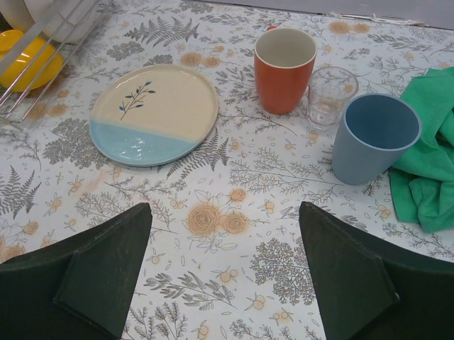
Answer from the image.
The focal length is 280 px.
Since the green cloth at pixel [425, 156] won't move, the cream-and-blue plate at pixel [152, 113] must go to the right in the image to meet it.
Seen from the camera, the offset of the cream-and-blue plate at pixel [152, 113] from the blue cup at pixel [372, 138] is 306 millimetres to the left, 53 millimetres up and 101 millimetres forward.
